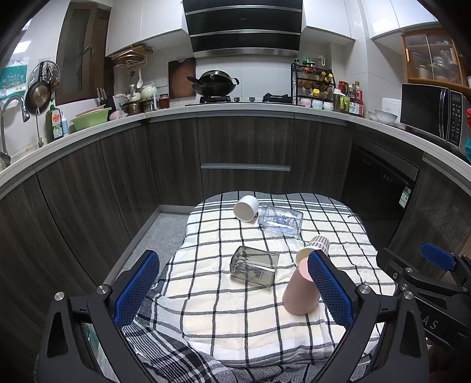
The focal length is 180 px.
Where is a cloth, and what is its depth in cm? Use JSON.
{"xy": [238, 327], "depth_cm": 27.0}
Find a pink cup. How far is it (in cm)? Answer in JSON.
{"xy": [301, 295], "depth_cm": 26.1}
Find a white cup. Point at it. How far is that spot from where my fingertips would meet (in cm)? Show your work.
Where the fingertips would meet: at (233, 246), depth ≈ 13.1 cm
White cup: at (246, 209), depth ≈ 53.8 cm
Forward = object depth - fingertip depth = 53.8 - 13.1 = 40.7 cm
Right of the fingertips ≈ 3.7 cm
Down from the fingertips ≈ -0.6 cm
Straight-line distance = √(forward² + right² + down²) = √(40.7² + 3.7² + (-0.6)²) = 40.9 cm
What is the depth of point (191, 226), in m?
0.541
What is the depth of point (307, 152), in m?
1.061
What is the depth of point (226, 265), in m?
0.408
